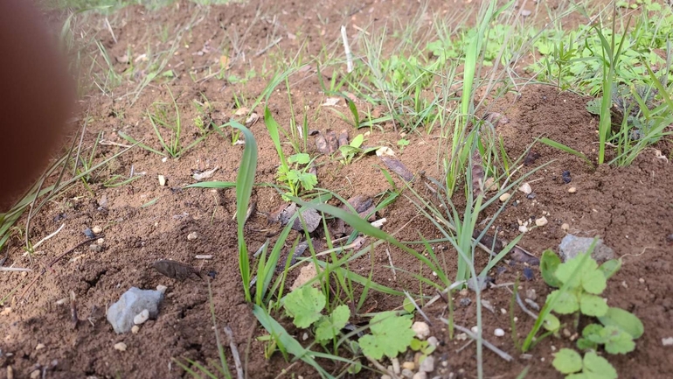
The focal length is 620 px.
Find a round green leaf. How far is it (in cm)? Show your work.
Position in the image: (623, 321)
Edge pixels: (605, 313), (644, 331)
Span in the image = sqrt((644 - 605)**2 + (331 - 313)**2) = 43 px
Real span ~ 3.2 cm
Depth = focal length * real span / span in the image = 620 * 3.2 / 43 = 46.1 cm
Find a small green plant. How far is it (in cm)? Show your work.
Position in the image: (313, 314)
Edge pixels: (287, 295), (341, 328)
Span in the image = sqrt((341 - 287)**2 + (328 - 295)**2) = 63 px
Real span ~ 5.3 cm
Depth = focal length * real span / span in the image = 620 * 5.3 / 63 = 52.2 cm
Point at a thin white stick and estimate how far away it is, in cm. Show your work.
Position in the image: (347, 49)
Edge pixels: (342, 25), (351, 72)
Span in the image = sqrt((351 - 342)**2 + (72 - 25)**2) = 48 px
Real span ~ 6.6 cm
Depth = focal length * real span / span in the image = 620 * 6.6 / 48 = 85.2 cm
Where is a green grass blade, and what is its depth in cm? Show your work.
Position in the image: (244, 200)
Edge pixels: (246, 129), (246, 298)
Span in the image = 298 - 129 = 169 px
Real span ~ 13.5 cm
Depth = focal length * real span / span in the image = 620 * 13.5 / 169 = 49.5 cm
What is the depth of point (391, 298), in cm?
55.5
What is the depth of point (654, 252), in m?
0.516
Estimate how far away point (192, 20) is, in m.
1.227
